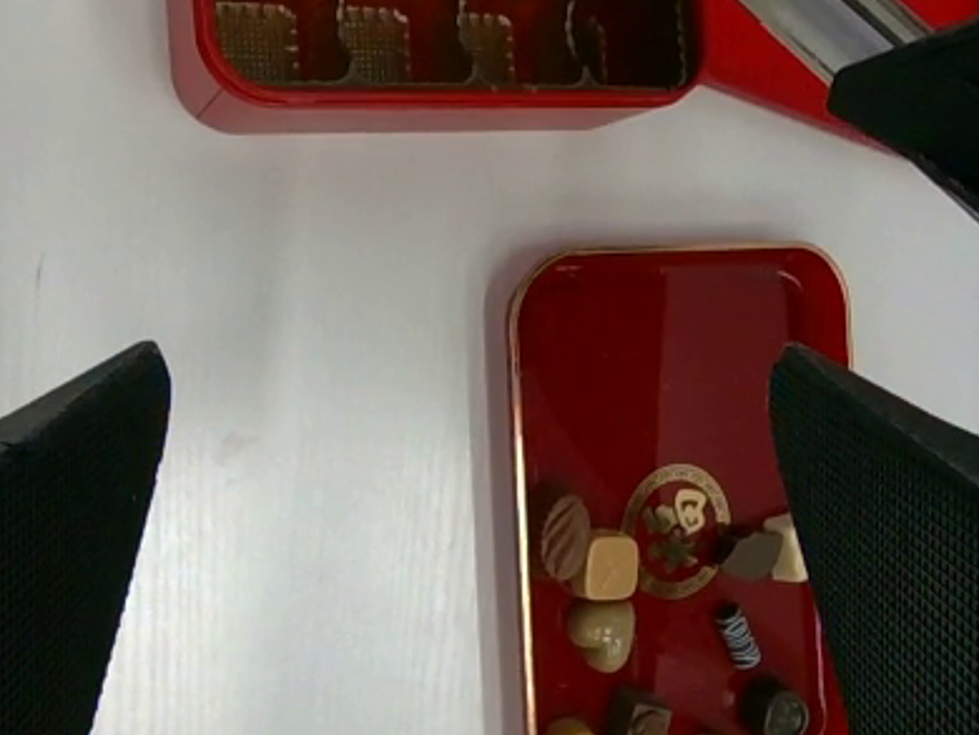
[request] The gripper tips — how far from the box at (438, 104) in cm? Round it. Answer in a sentence.
[reply] The fingertips are 18 cm from the box at (438, 104).
[request] The gripper tips — how far from the tray at (674, 347) in cm? Round it. Answer in a sentence.
[reply] The fingertips are 28 cm from the tray at (674, 347).
